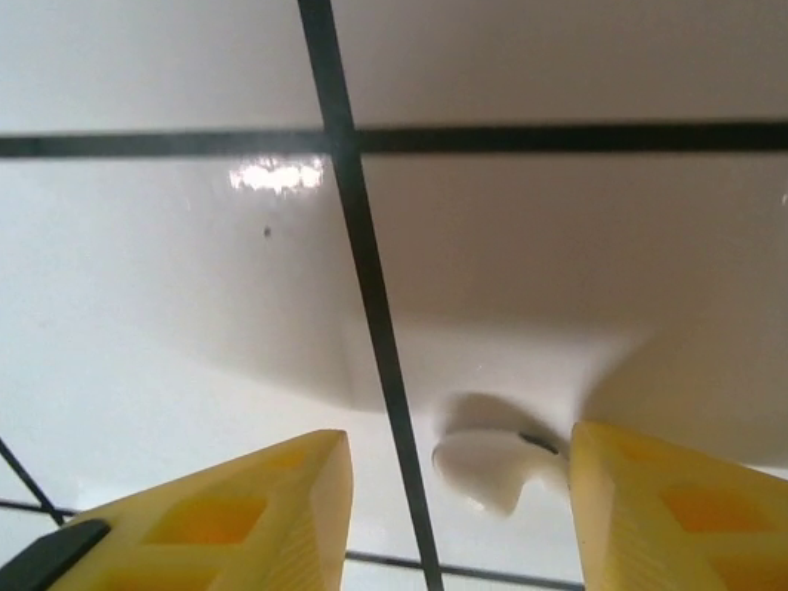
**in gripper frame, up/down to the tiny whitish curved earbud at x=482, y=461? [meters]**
0.003 metres down

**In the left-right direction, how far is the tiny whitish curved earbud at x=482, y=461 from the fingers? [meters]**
0.004 metres to the right

